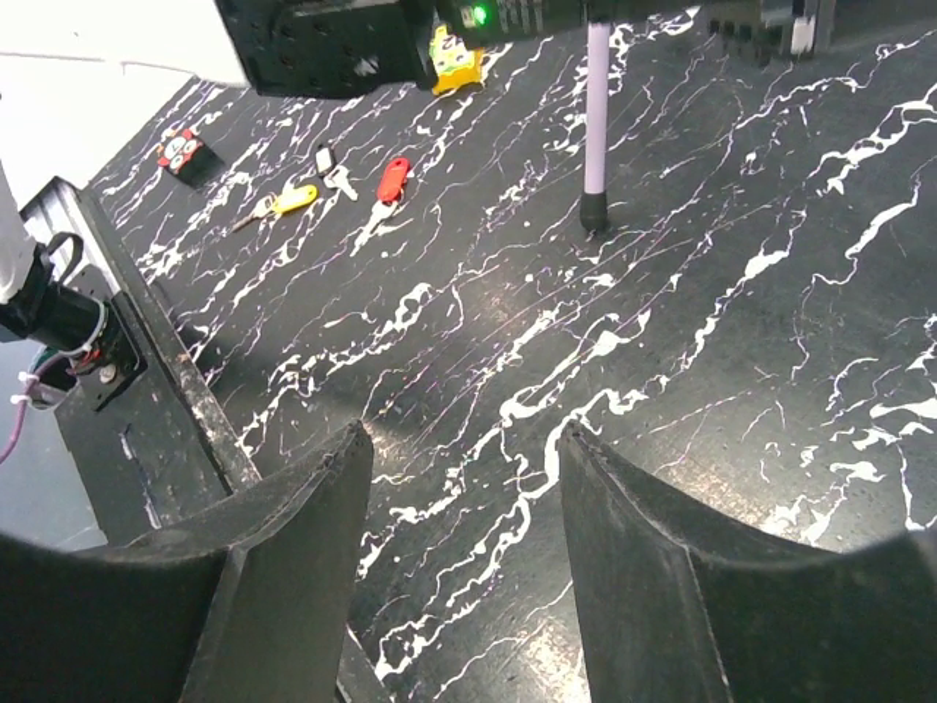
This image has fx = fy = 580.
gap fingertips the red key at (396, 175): 42 centimetres
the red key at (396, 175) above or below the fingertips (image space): above
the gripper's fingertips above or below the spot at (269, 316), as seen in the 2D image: below
